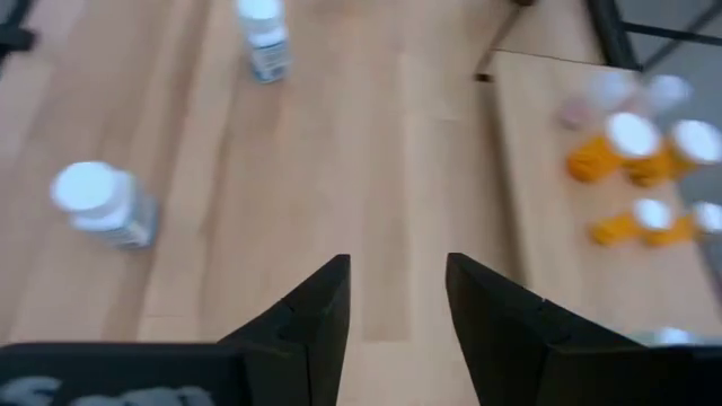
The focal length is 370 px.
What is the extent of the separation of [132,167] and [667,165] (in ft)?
1.710

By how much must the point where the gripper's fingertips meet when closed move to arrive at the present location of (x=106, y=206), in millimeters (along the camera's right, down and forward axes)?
(-195, -17, 152)

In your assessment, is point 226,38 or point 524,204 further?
point 226,38

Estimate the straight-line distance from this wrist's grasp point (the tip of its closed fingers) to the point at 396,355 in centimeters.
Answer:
25.0

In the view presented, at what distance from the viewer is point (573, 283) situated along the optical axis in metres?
0.334

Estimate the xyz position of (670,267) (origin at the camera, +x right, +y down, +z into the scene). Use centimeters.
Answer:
(30.4, 6.3, 35.6)

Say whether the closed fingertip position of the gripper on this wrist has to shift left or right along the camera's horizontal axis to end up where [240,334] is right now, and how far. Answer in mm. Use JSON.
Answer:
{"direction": "left", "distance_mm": 31}

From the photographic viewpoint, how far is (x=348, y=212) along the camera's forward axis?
0.372m

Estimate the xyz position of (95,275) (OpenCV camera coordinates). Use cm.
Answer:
(-23.1, 6.2, 31.2)

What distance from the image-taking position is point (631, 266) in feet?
1.148

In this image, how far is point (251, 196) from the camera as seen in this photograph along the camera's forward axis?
14.22 inches

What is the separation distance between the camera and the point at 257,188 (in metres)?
0.365

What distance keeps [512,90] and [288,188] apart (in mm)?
271

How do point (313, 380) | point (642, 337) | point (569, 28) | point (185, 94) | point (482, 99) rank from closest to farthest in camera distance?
point (313, 380), point (642, 337), point (185, 94), point (482, 99), point (569, 28)

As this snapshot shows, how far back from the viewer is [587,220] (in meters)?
0.361

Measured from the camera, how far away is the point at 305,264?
0.346 m

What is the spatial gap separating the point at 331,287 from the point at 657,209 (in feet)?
1.105

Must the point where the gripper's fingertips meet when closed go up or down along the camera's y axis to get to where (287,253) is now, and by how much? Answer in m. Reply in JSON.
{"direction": "down", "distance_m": 0.028}

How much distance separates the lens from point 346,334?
0.094 meters

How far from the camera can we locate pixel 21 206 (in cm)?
32.3

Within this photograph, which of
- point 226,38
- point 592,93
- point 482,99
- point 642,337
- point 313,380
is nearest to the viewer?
point 313,380

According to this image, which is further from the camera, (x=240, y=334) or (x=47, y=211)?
(x=47, y=211)

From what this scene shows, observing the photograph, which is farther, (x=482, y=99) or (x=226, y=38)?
(x=482, y=99)

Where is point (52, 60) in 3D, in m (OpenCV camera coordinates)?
(-0.327, -0.152, 0.381)

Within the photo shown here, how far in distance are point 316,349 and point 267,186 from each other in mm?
321

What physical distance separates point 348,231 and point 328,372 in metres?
0.291
